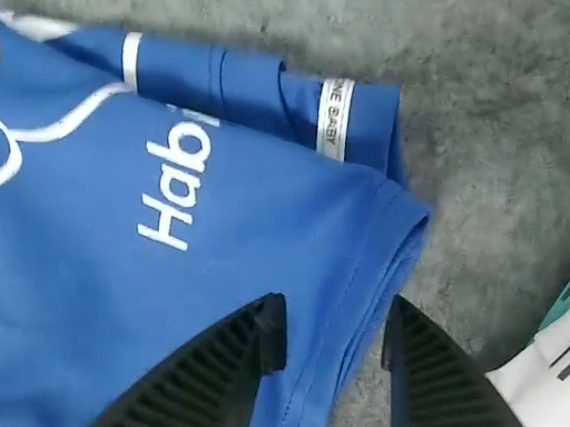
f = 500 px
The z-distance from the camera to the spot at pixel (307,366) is 18.9 centimeters.
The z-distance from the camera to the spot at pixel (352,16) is 18.6 centimeters.
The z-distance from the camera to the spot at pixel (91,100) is 17.9 centimeters.
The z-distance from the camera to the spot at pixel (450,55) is 18.6 centimeters.
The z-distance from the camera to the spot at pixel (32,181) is 19.2 centimeters.
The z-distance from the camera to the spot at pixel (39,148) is 18.7 centimeters.
